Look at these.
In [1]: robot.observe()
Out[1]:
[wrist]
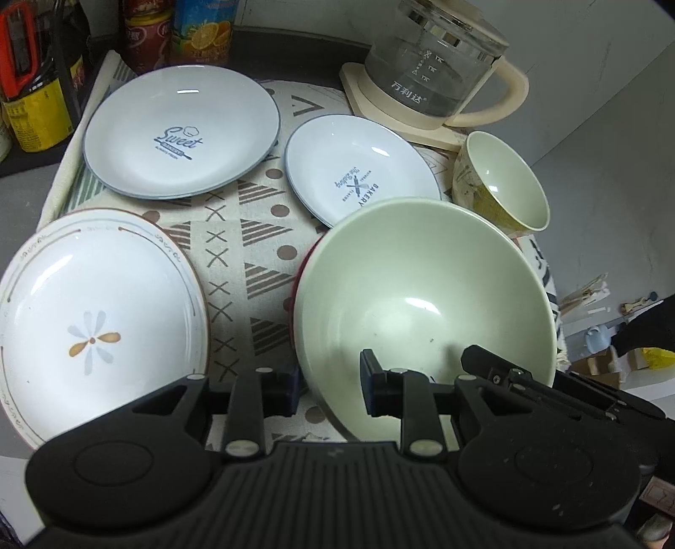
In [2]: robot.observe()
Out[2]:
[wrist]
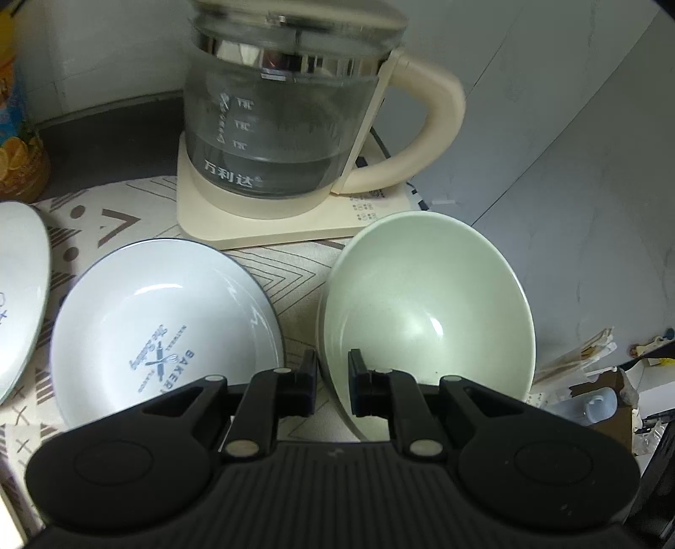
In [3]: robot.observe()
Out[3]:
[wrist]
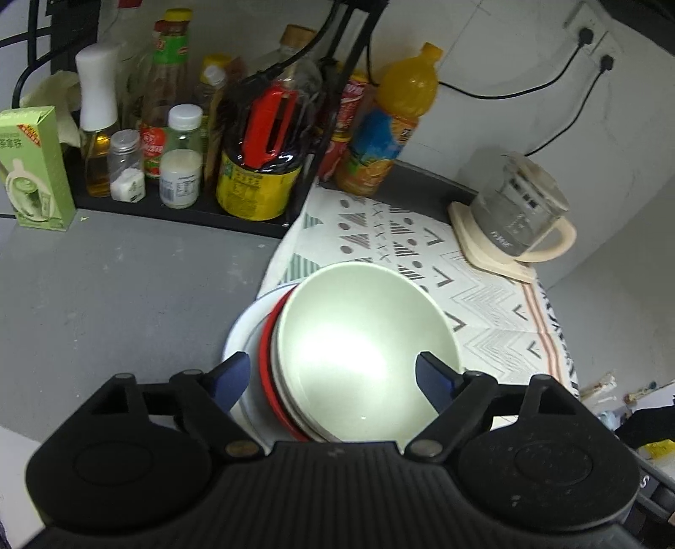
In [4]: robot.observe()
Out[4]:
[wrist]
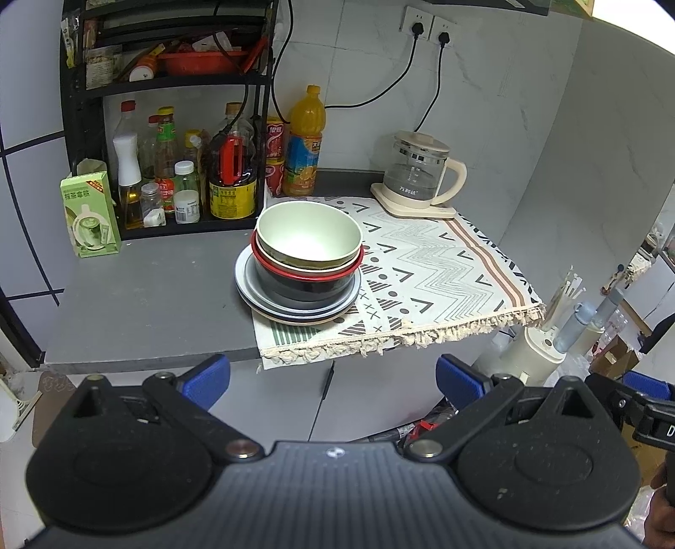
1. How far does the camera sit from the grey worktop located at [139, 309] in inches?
17.3 in.
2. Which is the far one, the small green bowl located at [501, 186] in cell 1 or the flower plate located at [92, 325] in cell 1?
The small green bowl.
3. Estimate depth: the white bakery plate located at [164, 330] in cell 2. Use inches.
8.3 in.
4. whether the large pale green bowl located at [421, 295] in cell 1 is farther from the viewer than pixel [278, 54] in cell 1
No.
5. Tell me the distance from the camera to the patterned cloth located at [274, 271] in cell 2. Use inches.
10.3 in.
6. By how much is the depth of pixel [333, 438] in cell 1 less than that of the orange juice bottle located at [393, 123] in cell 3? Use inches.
6.9 in.
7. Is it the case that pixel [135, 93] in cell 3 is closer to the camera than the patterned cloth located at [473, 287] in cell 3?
Yes.
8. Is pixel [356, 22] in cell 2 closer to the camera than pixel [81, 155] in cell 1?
Yes.
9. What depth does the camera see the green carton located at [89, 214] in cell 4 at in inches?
17.4 in.
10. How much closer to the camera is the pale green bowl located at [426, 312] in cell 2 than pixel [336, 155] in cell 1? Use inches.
4.5 in.
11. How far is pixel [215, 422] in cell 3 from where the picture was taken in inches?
2.7 in.
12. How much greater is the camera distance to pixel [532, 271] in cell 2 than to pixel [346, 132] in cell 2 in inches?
22.3 in.
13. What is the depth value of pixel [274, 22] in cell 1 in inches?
13.4 in.
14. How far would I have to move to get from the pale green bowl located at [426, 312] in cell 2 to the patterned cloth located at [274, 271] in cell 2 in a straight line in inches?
5.0 in.
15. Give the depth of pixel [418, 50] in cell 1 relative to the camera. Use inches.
10.9 in.
